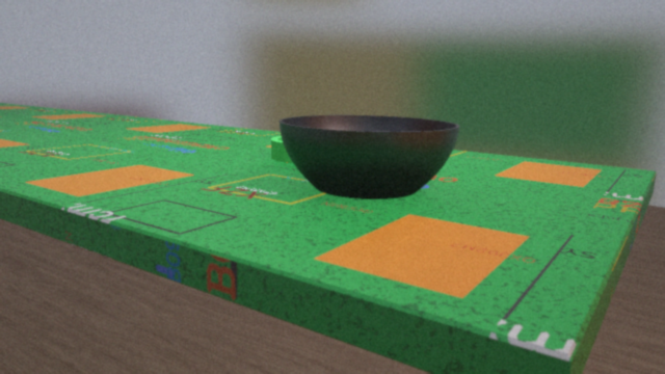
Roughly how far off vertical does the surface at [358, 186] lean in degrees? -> 41 degrees
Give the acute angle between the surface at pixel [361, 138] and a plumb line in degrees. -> 5 degrees
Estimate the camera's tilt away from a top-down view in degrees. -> 78 degrees
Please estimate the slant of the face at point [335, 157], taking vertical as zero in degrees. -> 21 degrees
